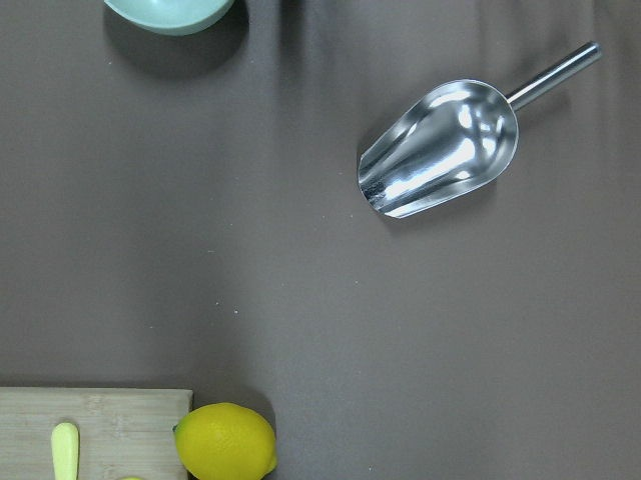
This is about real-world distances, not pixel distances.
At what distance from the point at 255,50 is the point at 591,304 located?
410mm

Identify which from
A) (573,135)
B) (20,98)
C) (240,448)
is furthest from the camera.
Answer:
(573,135)

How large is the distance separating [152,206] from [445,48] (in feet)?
1.051

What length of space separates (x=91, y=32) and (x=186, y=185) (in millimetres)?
169

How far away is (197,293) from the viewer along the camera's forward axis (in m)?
0.436

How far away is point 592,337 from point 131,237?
1.494ft

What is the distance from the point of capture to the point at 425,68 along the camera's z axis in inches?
17.75

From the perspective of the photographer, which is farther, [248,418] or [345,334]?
[345,334]

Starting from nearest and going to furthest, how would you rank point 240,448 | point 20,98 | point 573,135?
point 240,448 < point 20,98 < point 573,135

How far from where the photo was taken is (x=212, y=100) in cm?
43.9

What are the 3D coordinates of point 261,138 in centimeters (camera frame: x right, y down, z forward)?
(-5.7, -9.5, 44.1)

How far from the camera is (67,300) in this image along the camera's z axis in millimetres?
429

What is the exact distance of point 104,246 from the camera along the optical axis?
0.432 m

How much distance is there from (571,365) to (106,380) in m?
0.445

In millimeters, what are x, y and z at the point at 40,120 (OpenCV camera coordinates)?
(-262, -110, 430)

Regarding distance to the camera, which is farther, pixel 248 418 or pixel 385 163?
pixel 385 163

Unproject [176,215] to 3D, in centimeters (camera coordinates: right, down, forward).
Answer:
(-13.6, -2.2, 43.6)

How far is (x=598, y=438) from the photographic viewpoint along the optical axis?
45.3cm

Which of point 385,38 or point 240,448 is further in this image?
point 385,38

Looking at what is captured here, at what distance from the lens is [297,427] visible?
43.8cm

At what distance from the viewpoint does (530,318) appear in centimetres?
45.2

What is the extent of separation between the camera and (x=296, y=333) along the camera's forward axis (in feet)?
1.443

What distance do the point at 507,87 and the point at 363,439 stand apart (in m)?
0.370
